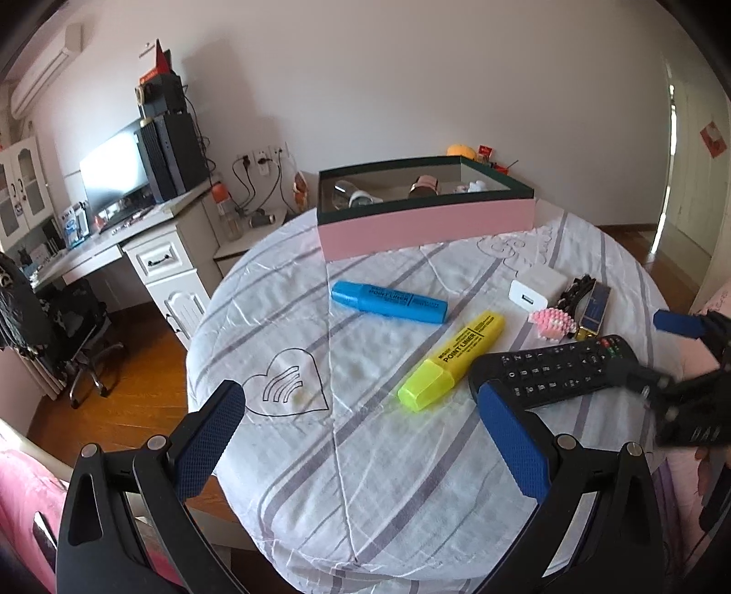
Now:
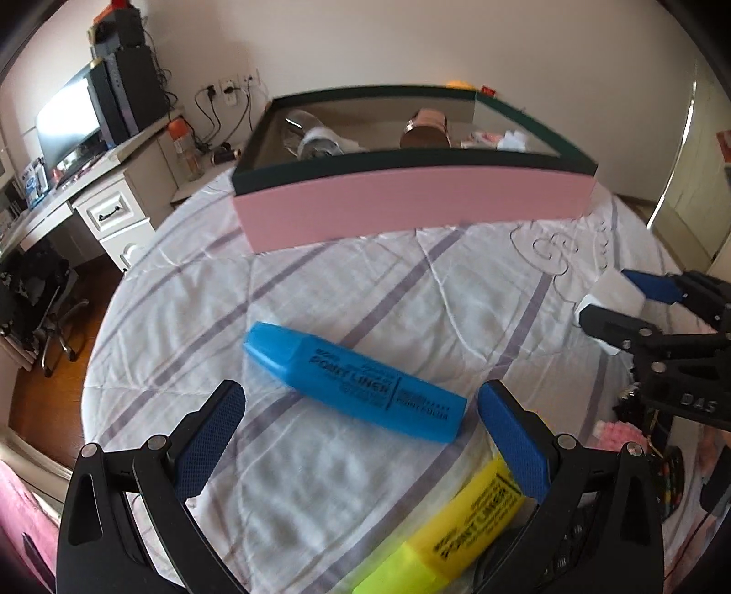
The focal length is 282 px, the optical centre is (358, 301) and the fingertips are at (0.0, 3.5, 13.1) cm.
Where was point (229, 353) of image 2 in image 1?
[320, 301]
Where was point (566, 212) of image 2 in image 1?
[519, 226]
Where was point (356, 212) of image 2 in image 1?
[385, 235]
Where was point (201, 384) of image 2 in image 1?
[303, 314]
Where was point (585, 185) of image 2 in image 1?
[528, 206]
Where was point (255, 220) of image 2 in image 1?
[328, 241]
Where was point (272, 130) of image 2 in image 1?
[322, 194]
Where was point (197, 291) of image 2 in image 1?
[292, 279]
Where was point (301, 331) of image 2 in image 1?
[362, 284]
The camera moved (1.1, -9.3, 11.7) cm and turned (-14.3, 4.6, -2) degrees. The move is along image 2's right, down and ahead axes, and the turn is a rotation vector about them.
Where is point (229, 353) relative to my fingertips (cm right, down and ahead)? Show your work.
Same point in image 1: (320, 301)
Lens distortion: small
Without the rotation = (320, 301) rotated by (14.3, -4.6, 2) degrees = (296, 227)
Shift in y = 227 - 353 = -126 px
Pixels from centre = 227 - 301 = -74 px
Depth = (focal length * move down - pixels from centre * move ahead) / shift = (282 * (-9.3) - (-74) * 11.7) / (-126) = (-2622.6 - (-865.8)) / (-126) = -1756.8 / (-126) = 13.9 cm
Right of the camera: about -7.0 cm
Down from the camera: about 2.8 cm
From the fingertips = (right, down, depth) - fingertips = (-7.0, 2.8, 13.9) - (0.0, 3.5, 13.1) = (-7.0, -0.7, 0.8) cm
Between the fingers? no
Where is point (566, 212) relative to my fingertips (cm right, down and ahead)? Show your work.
Same point in image 1: (519, 226)
Lens distortion: too large to triangulate
Depth by eye: about 18.4 cm
Right of the camera: about 17.8 cm
Down from the camera: about -7.6 cm
From the fingertips = (right, down, depth) - fingertips = (17.8, -7.6, 18.4) - (0.0, 3.5, 13.1) = (17.8, -11.1, 5.3) cm
Between the fingers? no
